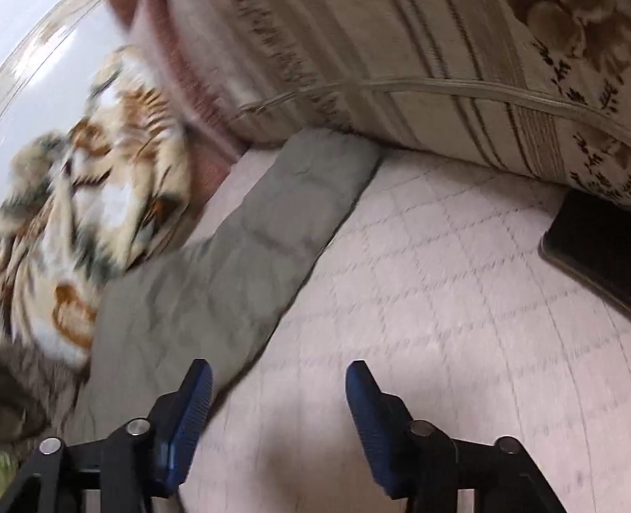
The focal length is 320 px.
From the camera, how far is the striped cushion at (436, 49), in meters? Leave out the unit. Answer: 0.140
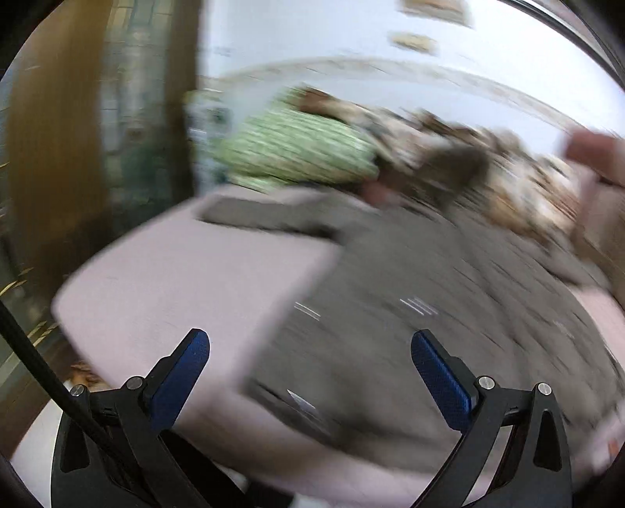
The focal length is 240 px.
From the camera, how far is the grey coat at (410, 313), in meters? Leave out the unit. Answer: 0.232
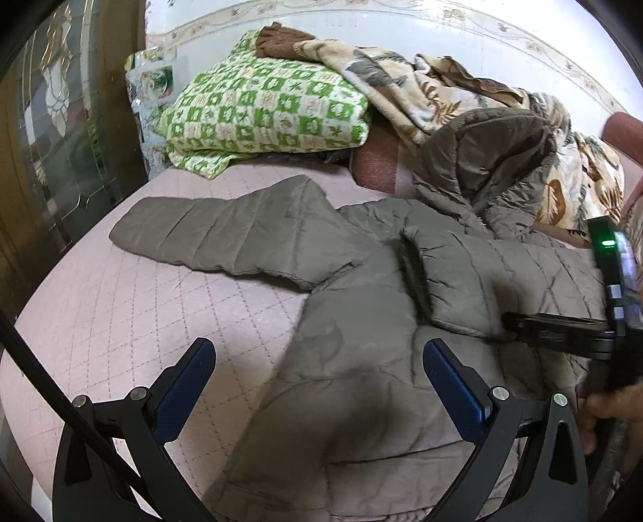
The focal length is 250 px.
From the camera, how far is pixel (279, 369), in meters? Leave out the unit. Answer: 0.180
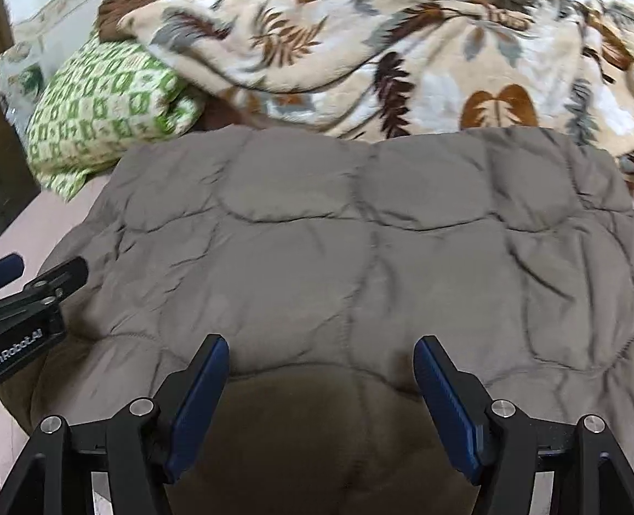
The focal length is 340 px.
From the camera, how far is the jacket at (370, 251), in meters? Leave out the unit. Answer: 0.179
